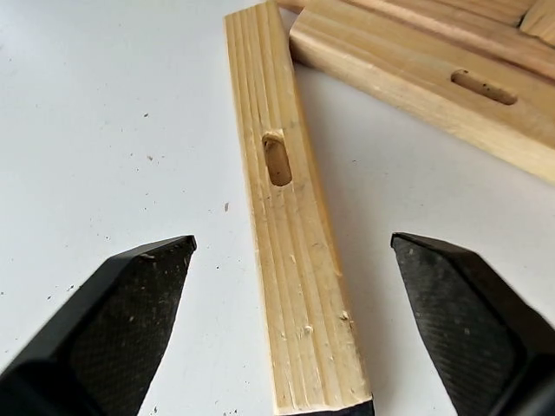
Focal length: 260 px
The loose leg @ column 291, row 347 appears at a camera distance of 0.110 m.
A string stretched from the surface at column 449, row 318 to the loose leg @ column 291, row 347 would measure 0.065 m.
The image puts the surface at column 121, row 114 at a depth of 0.178 m.
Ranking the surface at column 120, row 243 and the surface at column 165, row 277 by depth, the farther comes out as the surface at column 120, row 243.
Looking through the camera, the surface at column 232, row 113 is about 0.169 m away.
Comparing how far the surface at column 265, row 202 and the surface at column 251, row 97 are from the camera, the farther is the surface at column 251, row 97.
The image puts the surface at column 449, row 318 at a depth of 0.066 m.
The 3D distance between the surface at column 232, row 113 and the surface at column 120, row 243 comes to 0.104 m.
